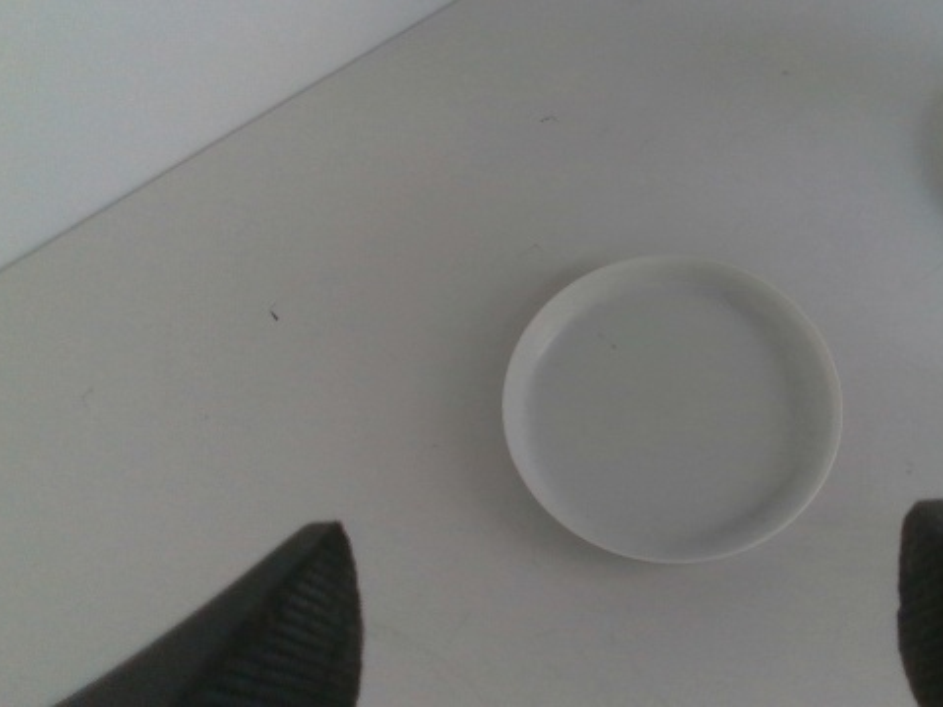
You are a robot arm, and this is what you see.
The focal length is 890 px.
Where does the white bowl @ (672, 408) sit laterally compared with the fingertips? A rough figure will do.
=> 0.04 m right
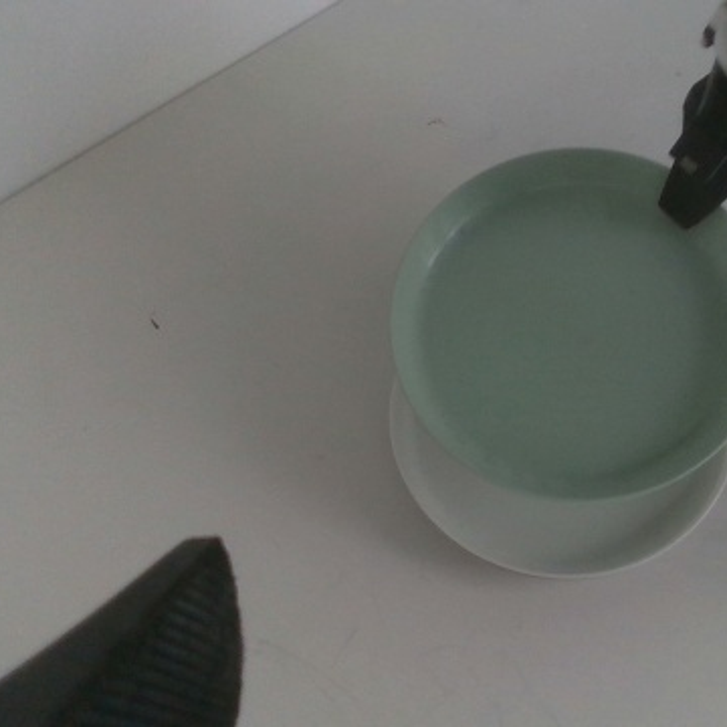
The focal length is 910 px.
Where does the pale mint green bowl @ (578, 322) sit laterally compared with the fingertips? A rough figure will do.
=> 0.04 m right
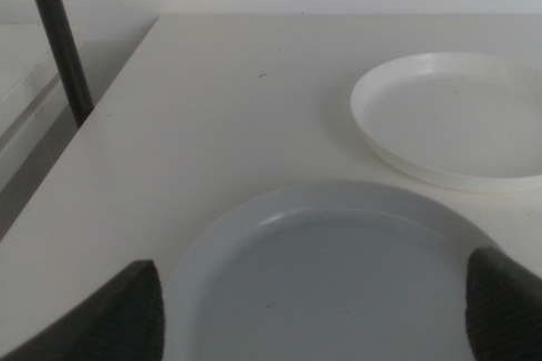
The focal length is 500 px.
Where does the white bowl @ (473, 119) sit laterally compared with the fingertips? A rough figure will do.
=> 0.14 m right
